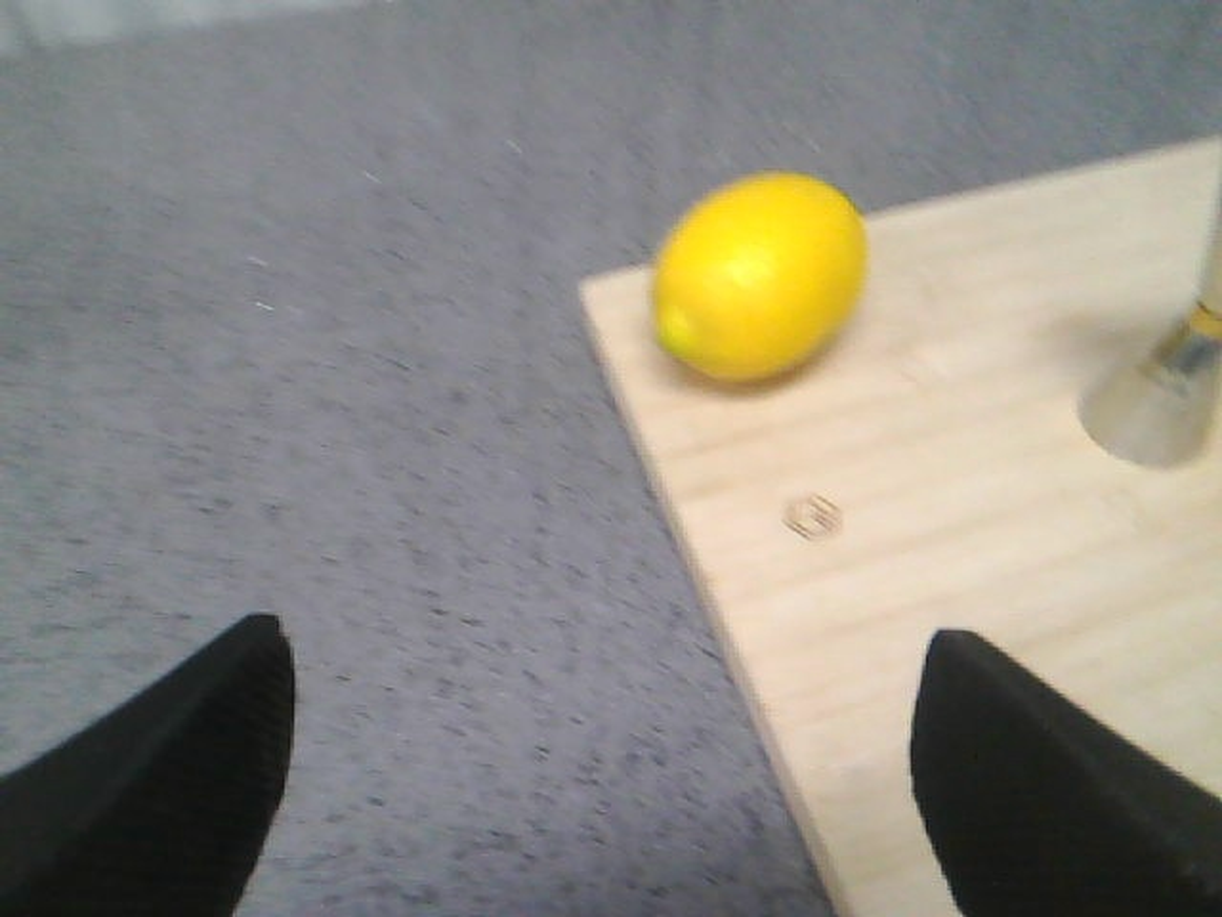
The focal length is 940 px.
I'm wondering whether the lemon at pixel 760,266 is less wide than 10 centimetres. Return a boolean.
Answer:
True
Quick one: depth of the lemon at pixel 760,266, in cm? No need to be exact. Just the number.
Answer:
29
